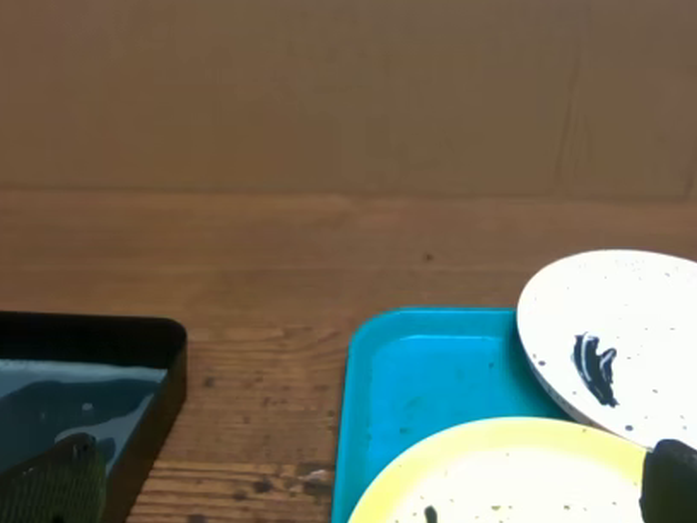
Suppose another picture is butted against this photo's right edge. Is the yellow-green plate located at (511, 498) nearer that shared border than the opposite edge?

yes

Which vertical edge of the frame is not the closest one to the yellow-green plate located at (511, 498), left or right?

left

